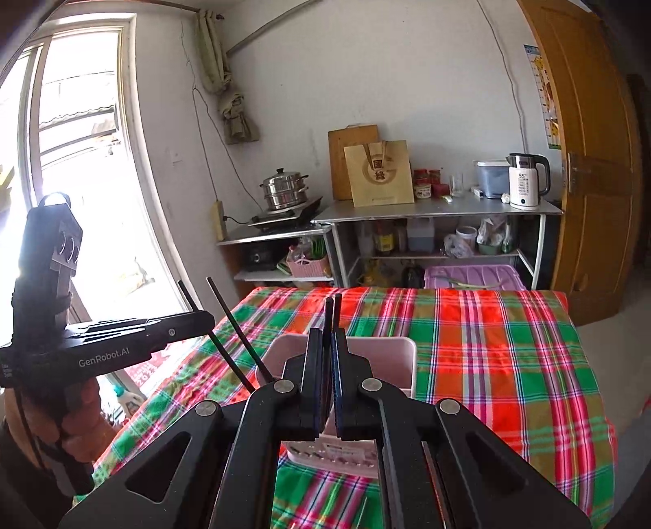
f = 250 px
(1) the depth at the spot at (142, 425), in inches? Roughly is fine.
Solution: 12 in
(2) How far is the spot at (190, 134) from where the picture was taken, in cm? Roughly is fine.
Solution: 115 cm
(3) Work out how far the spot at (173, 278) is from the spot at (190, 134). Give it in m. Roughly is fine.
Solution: 0.85 m
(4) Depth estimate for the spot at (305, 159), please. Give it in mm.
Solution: 1497 mm
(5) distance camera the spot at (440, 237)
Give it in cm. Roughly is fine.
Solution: 135 cm
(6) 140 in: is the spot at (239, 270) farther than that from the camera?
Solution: No
